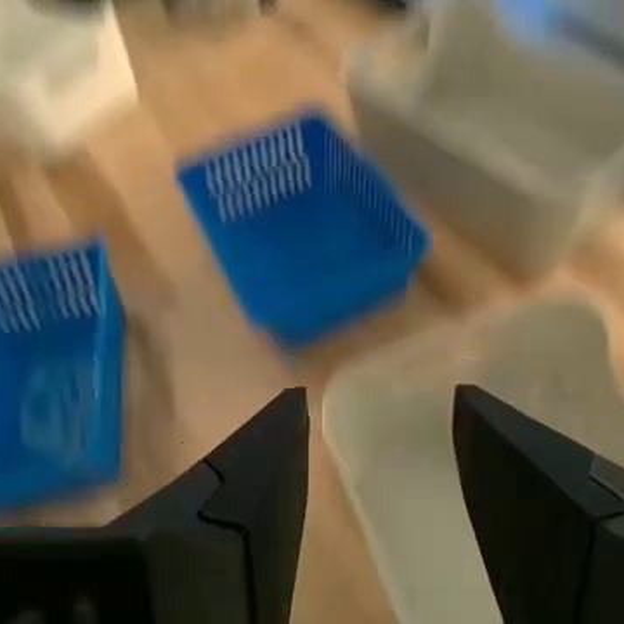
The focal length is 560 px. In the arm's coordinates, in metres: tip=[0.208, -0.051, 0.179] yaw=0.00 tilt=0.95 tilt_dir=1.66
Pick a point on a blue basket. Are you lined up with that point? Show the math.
Blue basket: pixel (316, 236)
Going straight down, the gripper lands at: (401, 575)
Offset right in the picture ≈ -0.046 m
Offset up in the picture ≈ 0.223 m
Picture right, in the arm's axes = (cos(yaw), sin(yaw)) = (cos(0.00), sin(0.00)) = (1.000, 0.000)
Picture up, in the arm's axes = (-sin(yaw), cos(yaw)) = (0.000, 1.000)
Move = offset right × picture right + offset up × picture up = -0.046 × (1.000, 0.000) + 0.223 × (0.000, 1.000) = (-0.046, 0.223) m
Goal = tip + move = (0.208, -0.051) + (-0.046, 0.223) = (0.162, 0.172) m
Distance to move = √((-0.046)² + 0.223²) = 0.228 m
Lined up (within 0.02 m)? 0.228 ≥ 0.02, so no
